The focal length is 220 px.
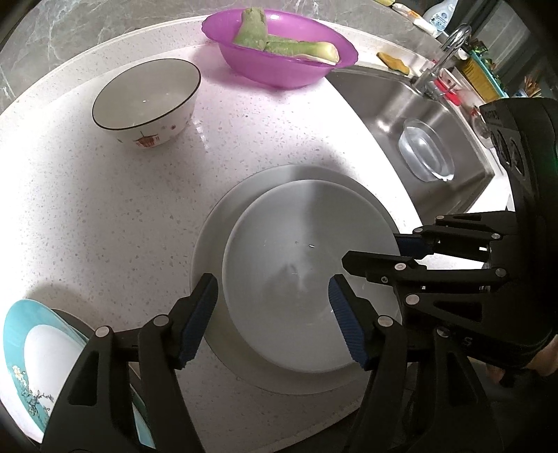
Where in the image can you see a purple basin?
(278,71)

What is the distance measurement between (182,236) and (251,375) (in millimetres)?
123

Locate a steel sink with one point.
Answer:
[412,118]

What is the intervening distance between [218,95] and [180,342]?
0.949ft

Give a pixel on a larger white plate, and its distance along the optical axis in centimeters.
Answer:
(223,230), 13.7 centimeters

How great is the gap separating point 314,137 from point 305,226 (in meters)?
0.138

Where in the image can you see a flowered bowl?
(146,105)

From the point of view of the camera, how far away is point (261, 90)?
267 mm

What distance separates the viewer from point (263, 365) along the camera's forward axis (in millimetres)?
115

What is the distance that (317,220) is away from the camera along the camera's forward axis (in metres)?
0.173

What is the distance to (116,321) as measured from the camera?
13.8 centimetres

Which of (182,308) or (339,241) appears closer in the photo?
(182,308)

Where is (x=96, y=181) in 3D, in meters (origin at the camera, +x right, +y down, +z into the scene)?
(-0.192, -0.053, 0.181)

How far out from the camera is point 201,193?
19.6 centimetres

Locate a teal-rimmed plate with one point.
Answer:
(31, 355)

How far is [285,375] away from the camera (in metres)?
0.114

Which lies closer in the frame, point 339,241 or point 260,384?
point 260,384

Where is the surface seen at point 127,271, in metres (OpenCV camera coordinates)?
(-0.122, 0.036, 0.155)

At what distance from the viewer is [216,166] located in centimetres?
21.0

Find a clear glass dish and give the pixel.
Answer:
[425,153]

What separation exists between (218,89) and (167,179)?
0.159 meters

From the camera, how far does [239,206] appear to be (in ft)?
0.477

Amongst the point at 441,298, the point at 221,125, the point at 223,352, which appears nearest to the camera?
the point at 441,298
